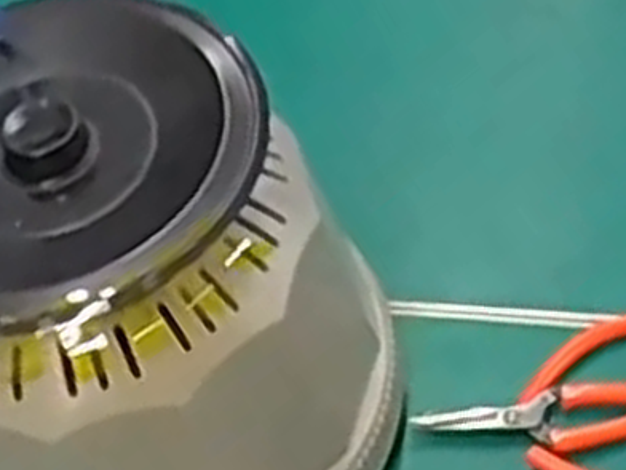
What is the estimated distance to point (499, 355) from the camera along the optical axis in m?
0.466

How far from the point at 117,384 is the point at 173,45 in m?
0.096

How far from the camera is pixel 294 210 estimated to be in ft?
1.208

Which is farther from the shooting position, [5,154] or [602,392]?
[602,392]

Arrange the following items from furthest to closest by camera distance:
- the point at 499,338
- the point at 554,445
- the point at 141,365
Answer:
the point at 499,338 → the point at 554,445 → the point at 141,365

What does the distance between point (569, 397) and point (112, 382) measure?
17.0 centimetres

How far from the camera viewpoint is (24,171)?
0.349 m

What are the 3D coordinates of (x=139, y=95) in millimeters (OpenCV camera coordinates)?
(-47, -38, 359)

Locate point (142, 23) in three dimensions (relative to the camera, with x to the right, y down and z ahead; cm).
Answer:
(-4.8, -6.0, 37.0)

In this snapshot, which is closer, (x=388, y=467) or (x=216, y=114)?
(x=216, y=114)

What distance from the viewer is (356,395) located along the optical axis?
1.354 ft

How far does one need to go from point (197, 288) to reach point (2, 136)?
6.5cm

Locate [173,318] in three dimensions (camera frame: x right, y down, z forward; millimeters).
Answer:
(-36, 22, 340)

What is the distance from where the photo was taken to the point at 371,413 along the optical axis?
41.7 centimetres

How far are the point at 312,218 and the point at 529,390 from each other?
11.6 cm

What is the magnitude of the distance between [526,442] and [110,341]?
158mm

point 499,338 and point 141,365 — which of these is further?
point 499,338

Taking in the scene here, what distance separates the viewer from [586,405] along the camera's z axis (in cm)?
43.0

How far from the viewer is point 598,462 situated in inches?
16.52

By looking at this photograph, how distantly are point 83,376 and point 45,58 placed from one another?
3.75 inches

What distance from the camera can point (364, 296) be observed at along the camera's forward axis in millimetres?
429

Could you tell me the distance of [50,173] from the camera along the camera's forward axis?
34.9cm

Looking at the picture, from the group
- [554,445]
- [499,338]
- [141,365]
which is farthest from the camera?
[499,338]
